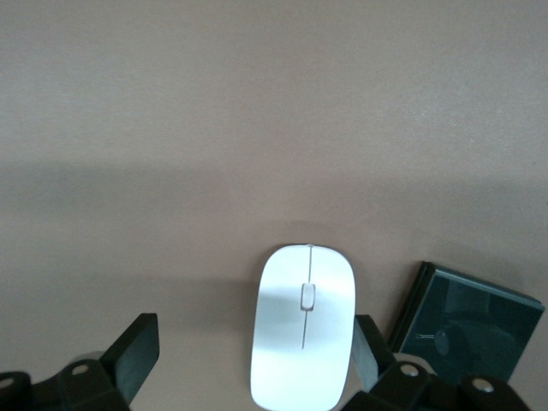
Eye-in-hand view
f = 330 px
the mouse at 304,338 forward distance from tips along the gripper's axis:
0.9 inches
